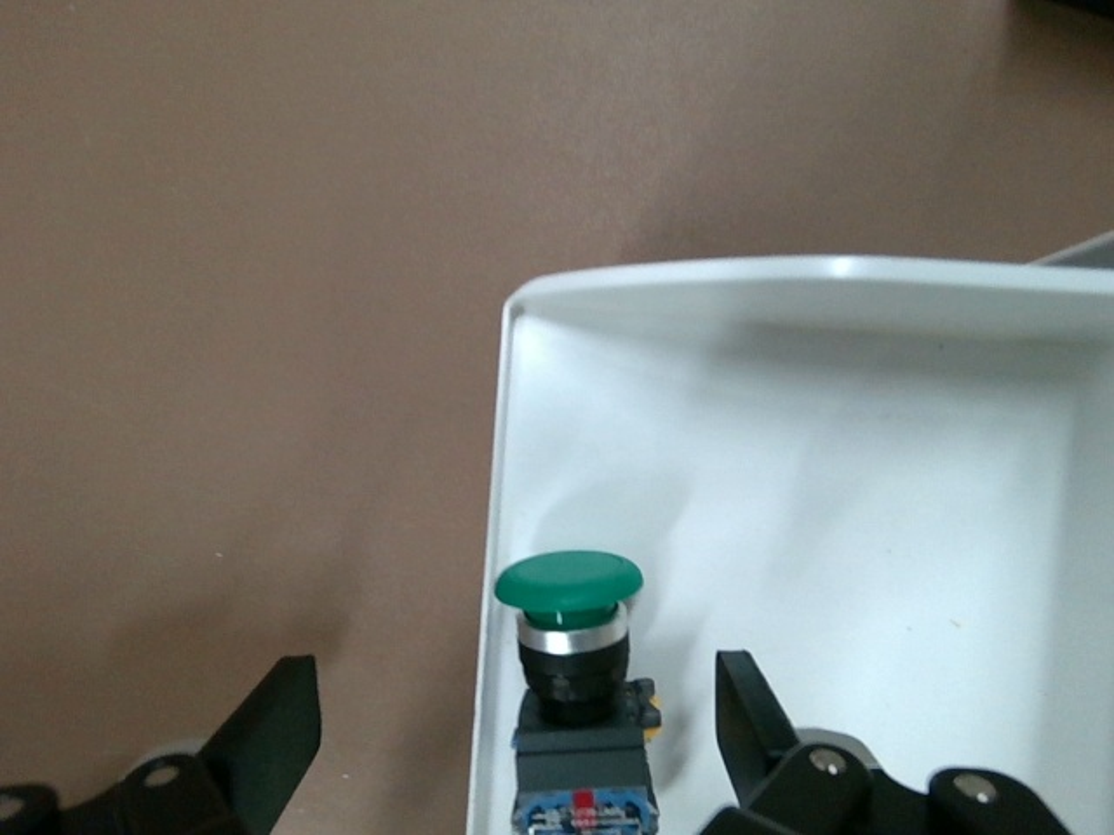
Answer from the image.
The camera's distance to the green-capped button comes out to 6 inches.
